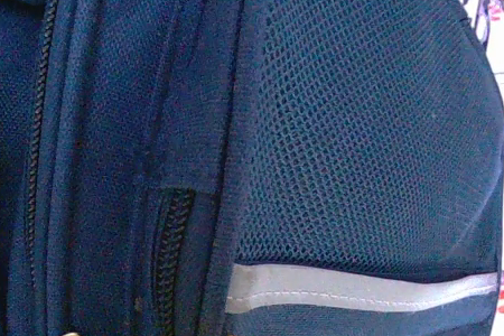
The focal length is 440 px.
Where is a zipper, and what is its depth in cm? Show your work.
Pixel: (177, 211)
Opposite edges: (162, 331), (178, 189)
Apparent span = √((178 − 162)² + (331 − 189)²) = 143 px
Real span ≈ 3.0 cm
Distance from the camera = focal length × real span ÷ apparent span = 440 × 3.0 ÷ 143 = 9.2 cm
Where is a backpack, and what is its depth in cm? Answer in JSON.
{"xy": [332, 220], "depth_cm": 11.5}
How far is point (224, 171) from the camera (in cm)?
8.5
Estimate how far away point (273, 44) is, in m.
0.095
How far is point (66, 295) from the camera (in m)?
0.114
